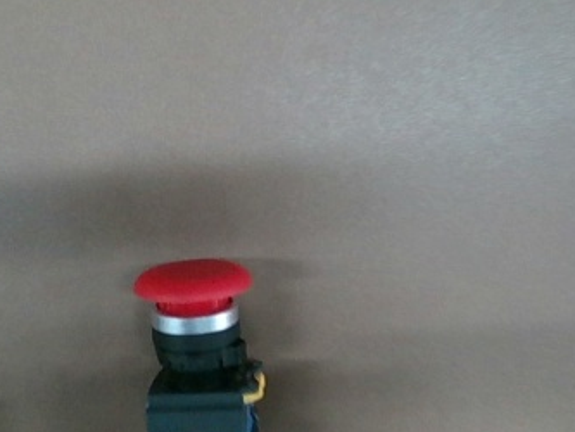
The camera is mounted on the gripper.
From the viewpoint of this photo, the spot at pixel (344, 57) is 233 mm away.
From the spot at pixel (145, 296) to the red button near (194, 386) it is 35 mm.
The camera sees the spot at pixel (145, 296) at a depth of 215 mm.
A straight line from the spot at pixel (228, 135) to the spot at pixel (546, 422) would be 157 mm long.
The camera depth at the spot at pixel (152, 227) is 242 mm.
Relative to the camera, the red button near (194, 386) sits at a depth of 222 mm.
The distance from the camera to the spot at pixel (327, 263) is 242 mm.
The spot at pixel (152, 227) and the spot at pixel (344, 57) are 91 mm apart.
